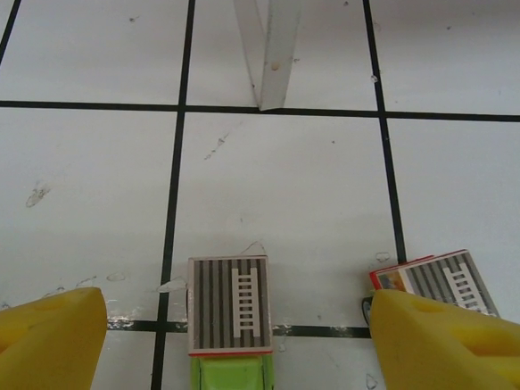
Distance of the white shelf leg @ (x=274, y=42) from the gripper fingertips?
I'd put it at 3.6in.
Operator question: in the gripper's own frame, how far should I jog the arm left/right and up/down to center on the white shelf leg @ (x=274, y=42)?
The gripper should go 0.5in right and 2.3in up.
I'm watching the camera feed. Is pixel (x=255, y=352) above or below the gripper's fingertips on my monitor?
In the image, pixel (x=255, y=352) is below the gripper's fingertips.
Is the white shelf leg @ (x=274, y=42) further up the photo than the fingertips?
Yes.
